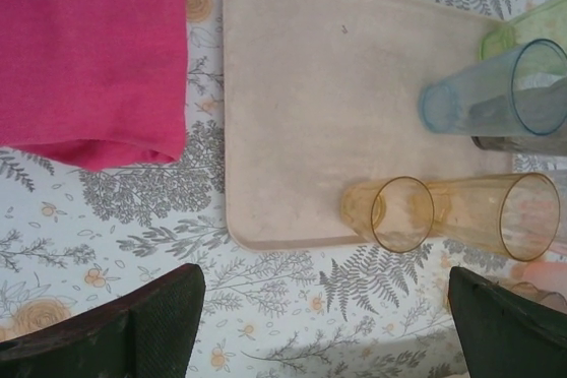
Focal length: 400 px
<question>What's the remaining forward stroke to the beige tray at <330, 59>? Answer in a sentence.</question>
<answer>For the fingertips to be even with the beige tray at <330, 59>, the arm must advance 31.2 cm.</answer>
<question>Does reaching the pink cloth at <93, 49> mean moving the hand left or right? Answer in a sentence.</question>
<answer>Compared with the jaws, the pink cloth at <93, 49> is off to the left.</answer>
<question>left/right distance from the fingertips to the beige tray at <330, 59>
Answer in a sentence.</question>
<answer>The left/right gap between the gripper fingers and the beige tray at <330, 59> measures 0.5 cm to the right.</answer>
